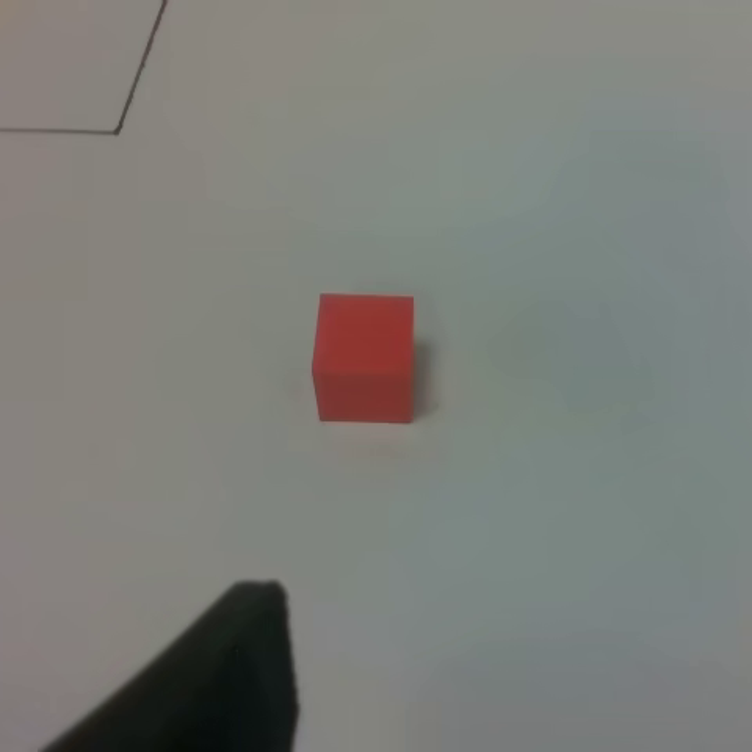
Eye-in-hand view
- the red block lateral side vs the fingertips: left
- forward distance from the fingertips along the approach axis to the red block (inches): 10.2
